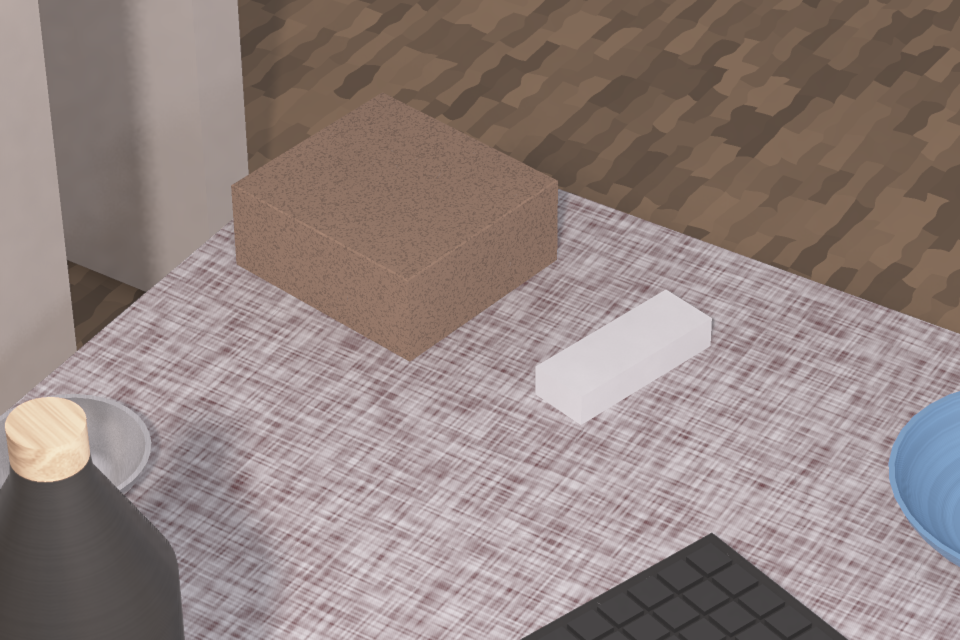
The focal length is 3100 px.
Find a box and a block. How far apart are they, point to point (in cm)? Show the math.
Box: at (395, 224), depth: about 167.4 cm
Block: at (623, 356), depth: about 164.2 cm
Difference across the image: about 14.1 cm
Depth difference = 167.4 - 164.2 = 3.2 cm
Distance = sqrt(difference across the image^2 + depth difference^2) = sqrt(14.1^2 + 3.2^2) = 14.5 cm
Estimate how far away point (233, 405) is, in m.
1.64
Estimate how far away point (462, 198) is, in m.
1.69
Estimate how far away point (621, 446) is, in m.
1.61
